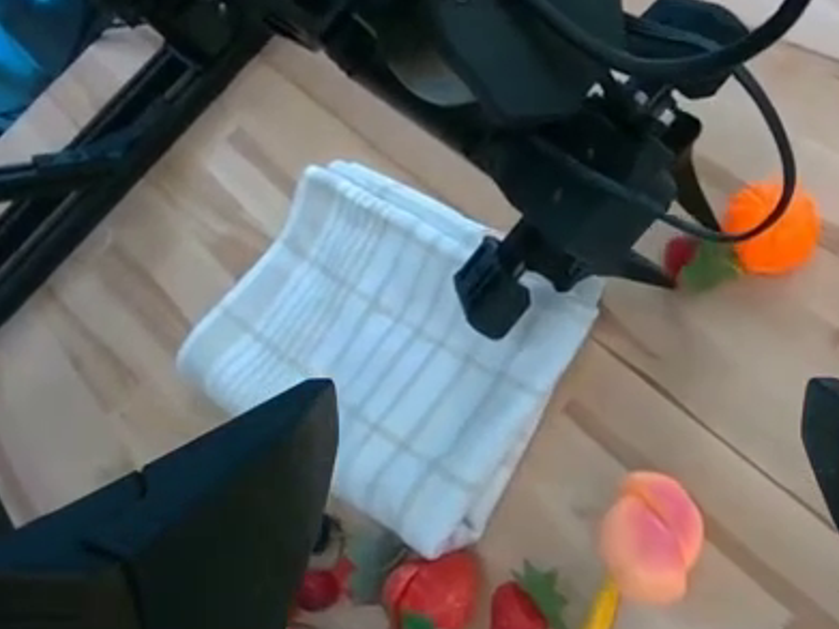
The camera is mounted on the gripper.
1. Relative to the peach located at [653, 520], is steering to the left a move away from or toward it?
away from
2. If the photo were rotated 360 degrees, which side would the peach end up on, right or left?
right
